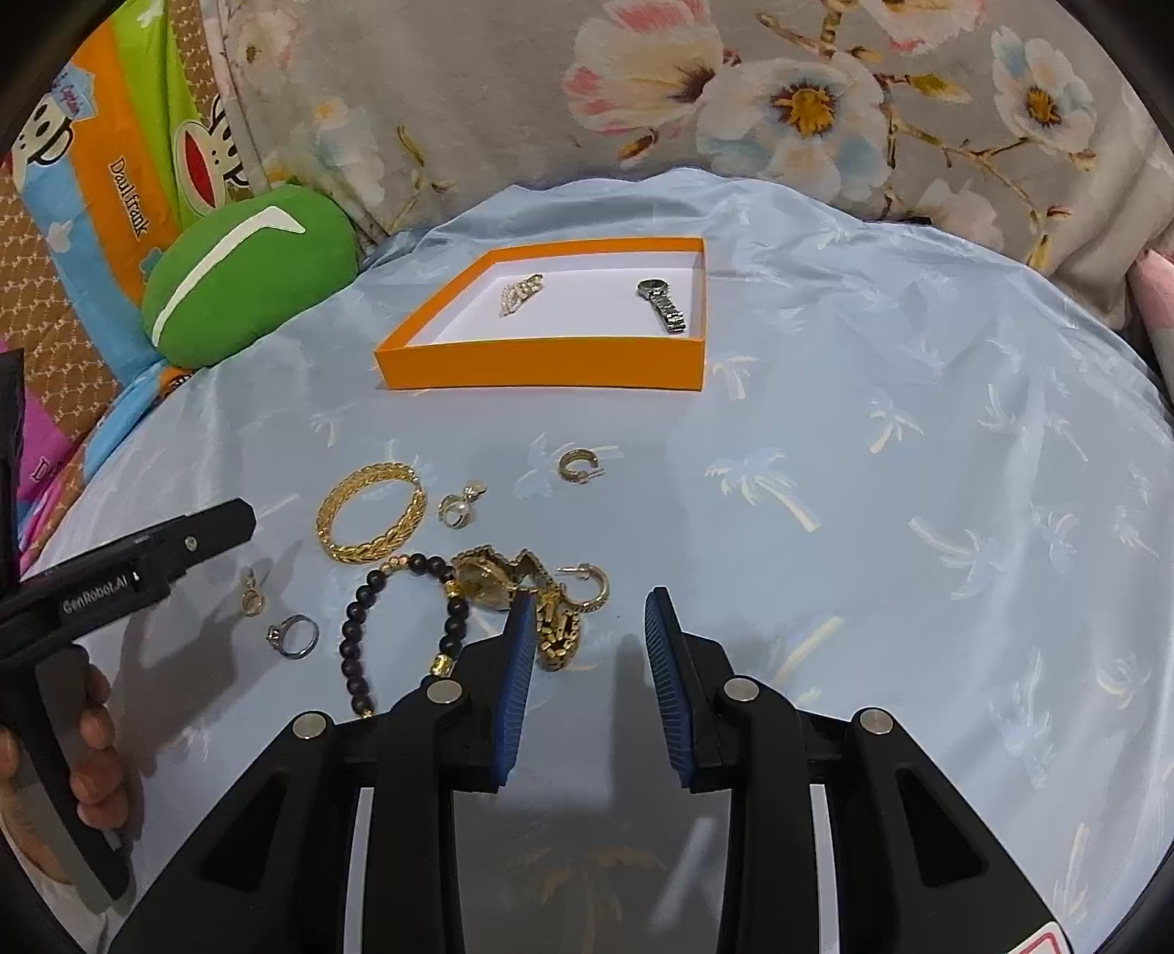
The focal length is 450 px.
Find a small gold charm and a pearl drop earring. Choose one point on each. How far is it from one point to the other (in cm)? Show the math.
Small gold charm: pixel (252, 599), depth ≈ 16.8 cm
Pearl drop earring: pixel (458, 507), depth ≈ 18.9 cm
Offset across the image ≈ 11.4 cm
Depth offset = 18.9 - 16.8 = 2.1 cm
Straight-line distance = sqrt(offset across the image^2 + depth offset^2) = sqrt(11.4^2 + 2.1^2) = 11.6 cm
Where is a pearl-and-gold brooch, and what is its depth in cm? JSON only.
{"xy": [519, 292], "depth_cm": 35.5}
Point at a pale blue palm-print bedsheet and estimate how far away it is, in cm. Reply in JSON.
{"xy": [880, 514], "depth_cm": 16.4}
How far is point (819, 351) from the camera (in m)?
0.255
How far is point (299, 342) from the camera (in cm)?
39.1
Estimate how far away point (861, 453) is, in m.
0.191
